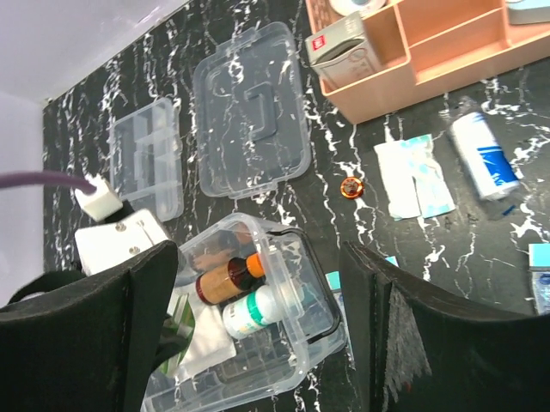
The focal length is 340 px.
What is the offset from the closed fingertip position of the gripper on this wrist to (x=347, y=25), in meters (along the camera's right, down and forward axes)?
(0.072, -0.179, 0.147)

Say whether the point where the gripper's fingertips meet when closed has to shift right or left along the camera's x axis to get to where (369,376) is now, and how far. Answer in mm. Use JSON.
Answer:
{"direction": "right", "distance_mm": 38}

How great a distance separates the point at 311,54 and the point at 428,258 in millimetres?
235

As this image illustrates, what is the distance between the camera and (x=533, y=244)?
0.284m

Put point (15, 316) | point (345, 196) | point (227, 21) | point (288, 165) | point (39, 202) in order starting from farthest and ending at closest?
point (39, 202)
point (227, 21)
point (288, 165)
point (345, 196)
point (15, 316)

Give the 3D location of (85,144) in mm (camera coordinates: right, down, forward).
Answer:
(-398, -135, 702)

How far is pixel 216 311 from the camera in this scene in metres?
0.454

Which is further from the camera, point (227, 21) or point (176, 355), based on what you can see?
point (227, 21)

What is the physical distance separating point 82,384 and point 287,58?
47.1 cm

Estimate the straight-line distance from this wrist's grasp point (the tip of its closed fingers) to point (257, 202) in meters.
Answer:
0.318

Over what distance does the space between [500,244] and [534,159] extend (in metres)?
0.085

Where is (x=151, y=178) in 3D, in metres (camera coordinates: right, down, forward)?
(-0.212, -0.053, 0.577)

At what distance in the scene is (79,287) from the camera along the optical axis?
3.52 inches

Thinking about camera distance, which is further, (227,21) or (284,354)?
(227,21)

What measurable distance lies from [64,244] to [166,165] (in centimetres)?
32.4

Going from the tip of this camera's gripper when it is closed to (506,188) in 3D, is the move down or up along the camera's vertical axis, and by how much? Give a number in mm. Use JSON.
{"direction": "up", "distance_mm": 35}

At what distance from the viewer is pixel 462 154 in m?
0.325

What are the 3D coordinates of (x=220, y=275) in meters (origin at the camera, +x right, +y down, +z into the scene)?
(-0.070, 0.083, 0.427)

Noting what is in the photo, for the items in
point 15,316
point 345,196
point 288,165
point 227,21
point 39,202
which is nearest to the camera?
point 15,316

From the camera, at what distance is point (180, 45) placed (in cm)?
58.7

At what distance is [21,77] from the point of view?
73.9cm

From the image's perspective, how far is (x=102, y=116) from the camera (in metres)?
0.683

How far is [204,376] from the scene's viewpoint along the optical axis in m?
0.471

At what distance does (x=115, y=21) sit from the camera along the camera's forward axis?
640 mm

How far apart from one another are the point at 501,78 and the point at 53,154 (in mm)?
850

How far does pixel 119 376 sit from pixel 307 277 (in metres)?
0.335

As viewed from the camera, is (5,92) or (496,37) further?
(5,92)
